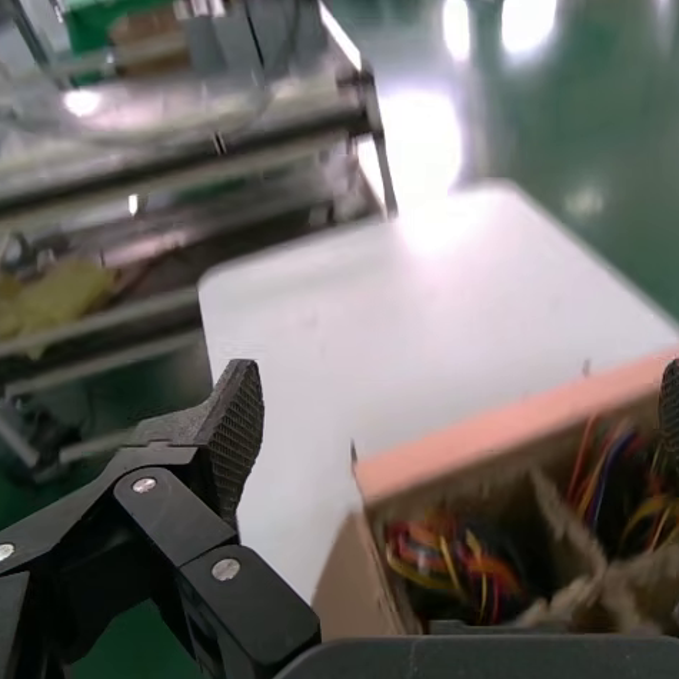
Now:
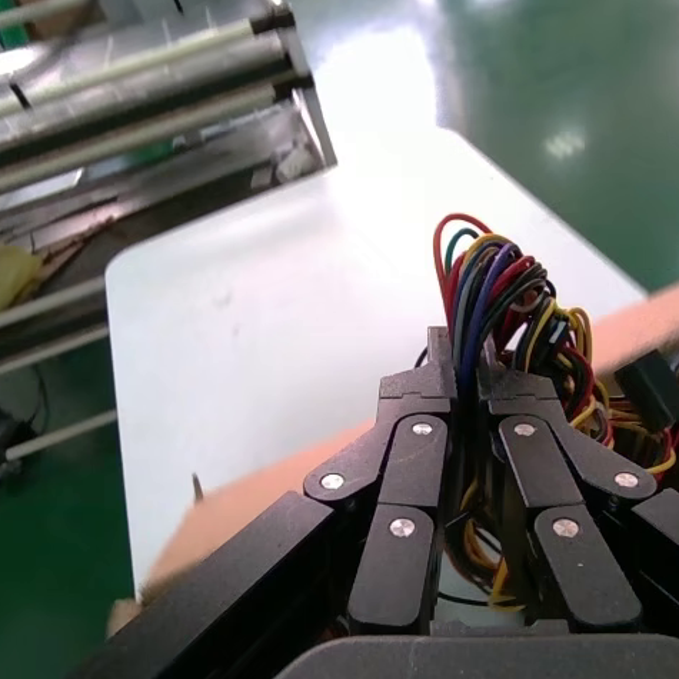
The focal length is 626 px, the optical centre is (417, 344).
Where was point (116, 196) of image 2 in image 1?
[181, 224]
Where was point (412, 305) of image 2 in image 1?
[479, 331]
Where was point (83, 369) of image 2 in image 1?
[122, 385]
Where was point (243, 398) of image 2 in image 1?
[332, 401]
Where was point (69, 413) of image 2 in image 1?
[110, 423]
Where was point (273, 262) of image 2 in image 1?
[353, 288]
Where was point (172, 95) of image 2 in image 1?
[258, 137]
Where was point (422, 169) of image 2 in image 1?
[484, 216]
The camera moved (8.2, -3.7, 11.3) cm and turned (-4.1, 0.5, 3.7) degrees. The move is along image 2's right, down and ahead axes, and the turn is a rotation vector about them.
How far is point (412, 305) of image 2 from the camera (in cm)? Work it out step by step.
In image 1: (479, 331)
Lens distortion: small
With the camera's turn undone = (479, 331) rotated by (4.1, -0.5, -3.7) degrees = (471, 282)
Shift in x = 471 - 412 = 59 px
Pixels from centre = 471 - 417 = 54 px
Depth = (focal length * move right - pixels from centre * move ahead) / shift = (626 * 8.2 - 54 * 11.3) / 59 = (5133.2 - 610.2) / 59 = 4523 / 59 = 76.7 cm
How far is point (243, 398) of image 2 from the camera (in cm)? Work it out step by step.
In image 1: (332, 401)
Lens distortion: small
With the camera's turn undone = (332, 401) rotated by (4.1, -0.5, -3.7) degrees = (329, 362)
Shift in x = 329 - 243 = 86 px
Pixels from centre = 329 - 417 = -88 px
Depth = (focal length * move right - pixels from centre * move ahead) / shift = (626 * 8.2 - (-88) * 11.3) / 86 = (5133.2 - (-994.4)) / 86 = 6127.6 / 86 = 71.3 cm
